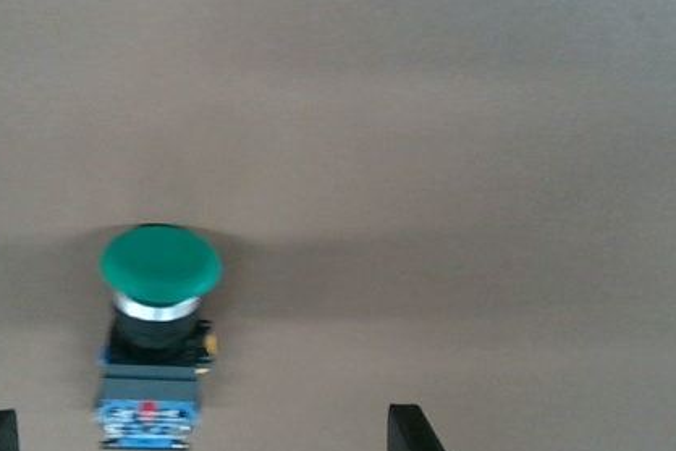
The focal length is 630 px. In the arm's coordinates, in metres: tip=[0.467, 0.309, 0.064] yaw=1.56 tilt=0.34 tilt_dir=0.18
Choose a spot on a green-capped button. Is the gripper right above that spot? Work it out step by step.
Green-capped button: pixel (160, 265)
Spot straight below the gripper: (204, 311)
Error right in the image ≈ -0.013 m
Error up in the image ≈ 0.018 m
Image right, in the arm's axes = (cos(yaw), sin(yaw)) = (cos(1.56), sin(1.56)) = (0.011, 1.000)
Image up, in the arm's axes = (-sin(yaw), cos(yaw)) = (-1.000, 0.011)
Move = error right * image right + error up * image up = -0.013 * (0.011, 1.000) + 0.018 * (-1.000, 0.011) = (-0.018, -0.013) m
Target = tip + move = (0.467, 0.309) + (-0.018, -0.013) = (0.449, 0.296) m
Length of the move = sqrt((-0.018)^2 + (-0.013)^2) = 0.022 m
Lined up (within 0.02 m)? 0.022 >= 0.02, so no
